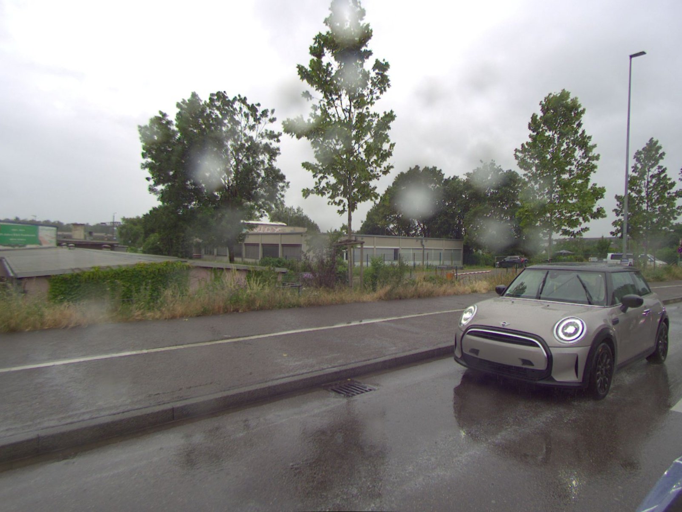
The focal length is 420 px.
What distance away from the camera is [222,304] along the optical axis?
342 inches

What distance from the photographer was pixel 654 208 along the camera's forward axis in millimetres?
27494

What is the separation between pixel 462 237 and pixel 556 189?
173 ft

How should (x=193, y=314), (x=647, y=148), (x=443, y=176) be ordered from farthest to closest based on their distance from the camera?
(x=443, y=176) > (x=647, y=148) > (x=193, y=314)

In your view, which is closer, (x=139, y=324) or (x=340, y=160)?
(x=139, y=324)

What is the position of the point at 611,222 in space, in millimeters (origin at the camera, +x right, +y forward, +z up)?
(17966, 27746, 2141)

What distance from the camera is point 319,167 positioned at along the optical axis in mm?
13136

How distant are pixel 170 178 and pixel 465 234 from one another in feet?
169

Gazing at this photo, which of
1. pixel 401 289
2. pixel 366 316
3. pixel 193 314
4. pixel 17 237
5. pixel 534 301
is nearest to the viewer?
pixel 534 301

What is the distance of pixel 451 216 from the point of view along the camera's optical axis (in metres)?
73.6

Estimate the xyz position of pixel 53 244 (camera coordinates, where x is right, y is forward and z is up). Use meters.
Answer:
(-32.09, 47.91, 1.25)

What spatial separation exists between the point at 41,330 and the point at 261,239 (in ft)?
157

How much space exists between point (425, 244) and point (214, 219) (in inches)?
1414

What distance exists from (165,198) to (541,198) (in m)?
27.4

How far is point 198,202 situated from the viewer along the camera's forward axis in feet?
108

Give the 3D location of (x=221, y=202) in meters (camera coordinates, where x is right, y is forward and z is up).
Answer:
(-10.31, 36.59, 4.42)

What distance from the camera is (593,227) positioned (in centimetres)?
1875

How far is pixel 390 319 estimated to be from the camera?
8.36 metres

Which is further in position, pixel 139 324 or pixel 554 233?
pixel 554 233

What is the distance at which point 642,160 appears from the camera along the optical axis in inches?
1055

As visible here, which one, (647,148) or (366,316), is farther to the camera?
(647,148)

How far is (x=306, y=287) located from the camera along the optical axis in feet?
38.2

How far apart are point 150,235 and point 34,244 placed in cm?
1339
